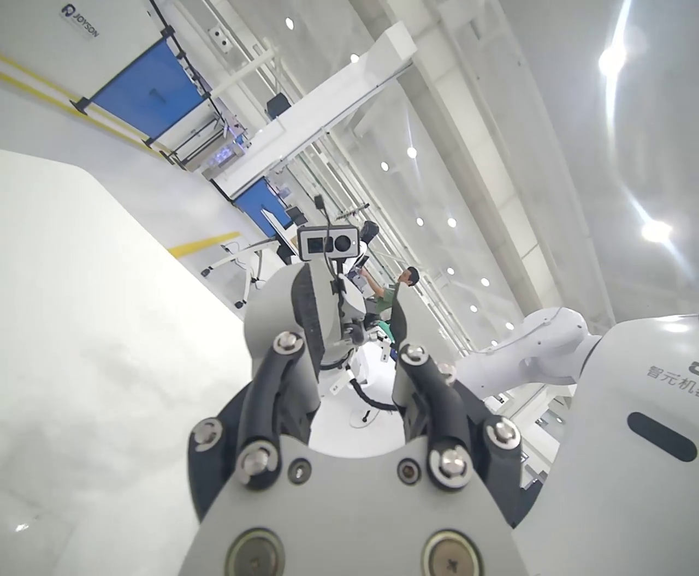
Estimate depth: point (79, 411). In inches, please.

Looks like 8 inches.

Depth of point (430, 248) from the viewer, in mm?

It's 6057 millimetres away.

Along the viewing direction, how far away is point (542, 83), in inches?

Point (542, 83) sits about 99 inches away.

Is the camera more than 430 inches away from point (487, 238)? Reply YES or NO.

NO

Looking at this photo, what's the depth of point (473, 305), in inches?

The camera is 244 inches from point (473, 305).

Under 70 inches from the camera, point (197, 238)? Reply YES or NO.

NO

